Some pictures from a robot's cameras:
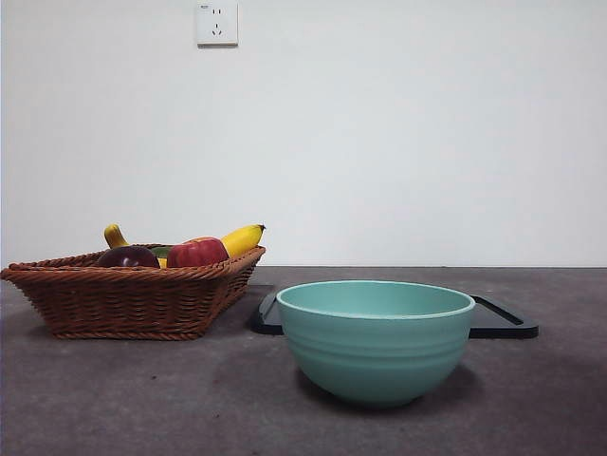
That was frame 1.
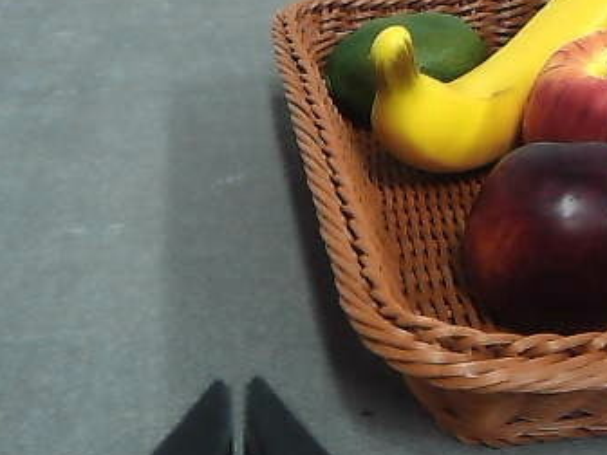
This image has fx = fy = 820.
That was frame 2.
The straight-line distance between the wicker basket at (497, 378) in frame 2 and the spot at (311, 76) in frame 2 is 18.4 centimeters.
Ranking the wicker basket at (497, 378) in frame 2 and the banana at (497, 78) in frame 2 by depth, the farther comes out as the banana.
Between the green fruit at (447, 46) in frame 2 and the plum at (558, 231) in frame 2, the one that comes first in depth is the plum.
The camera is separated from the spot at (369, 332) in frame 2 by 22.3 centimeters.
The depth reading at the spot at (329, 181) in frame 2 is 28.4 centimeters.
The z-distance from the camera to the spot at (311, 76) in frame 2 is 35.9 centimeters.
